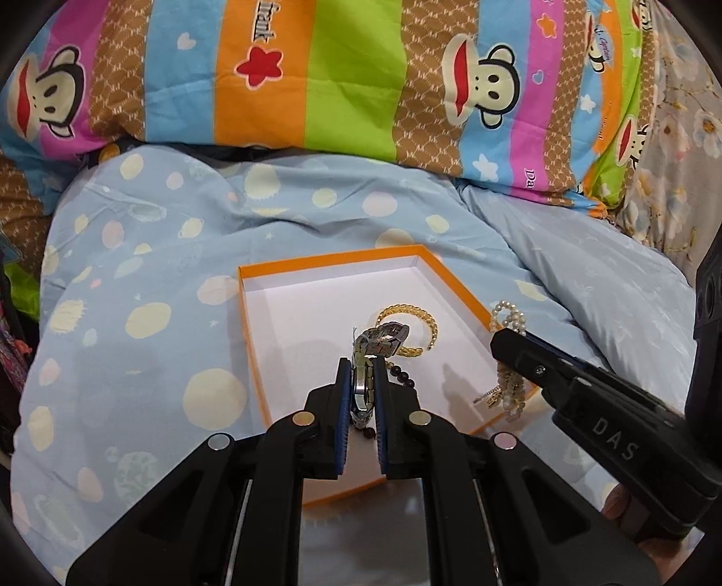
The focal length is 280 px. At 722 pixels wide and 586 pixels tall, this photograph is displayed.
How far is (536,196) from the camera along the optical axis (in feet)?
1.79

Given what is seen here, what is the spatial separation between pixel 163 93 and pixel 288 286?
1.191 feet

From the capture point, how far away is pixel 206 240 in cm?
28.4

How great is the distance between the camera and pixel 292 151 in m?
0.39

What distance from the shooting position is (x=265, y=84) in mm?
290

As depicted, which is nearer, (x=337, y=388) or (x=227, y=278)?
(x=337, y=388)

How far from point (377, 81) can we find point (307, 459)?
1.494 ft

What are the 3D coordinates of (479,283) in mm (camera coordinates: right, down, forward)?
(146, -12, 322)

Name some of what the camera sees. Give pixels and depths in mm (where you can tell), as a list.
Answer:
- striped cartoon-monkey quilt (352, 76): 323 mm
- open orange box (253, 325)
- silver metal watch (384, 338)
- gold chain bracelet (423, 316)

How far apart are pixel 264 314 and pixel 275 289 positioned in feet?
0.12

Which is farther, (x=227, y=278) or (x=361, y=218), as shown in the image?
(x=361, y=218)

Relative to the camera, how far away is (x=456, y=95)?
1.204ft

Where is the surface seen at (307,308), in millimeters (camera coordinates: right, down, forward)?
(-50, 15, 254)

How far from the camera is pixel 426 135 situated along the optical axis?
0.42m

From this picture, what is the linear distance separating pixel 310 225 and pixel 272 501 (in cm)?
30.4

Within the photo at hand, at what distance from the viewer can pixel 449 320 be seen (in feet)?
0.88

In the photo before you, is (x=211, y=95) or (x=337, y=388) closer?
(x=337, y=388)

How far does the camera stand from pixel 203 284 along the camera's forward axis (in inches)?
9.95
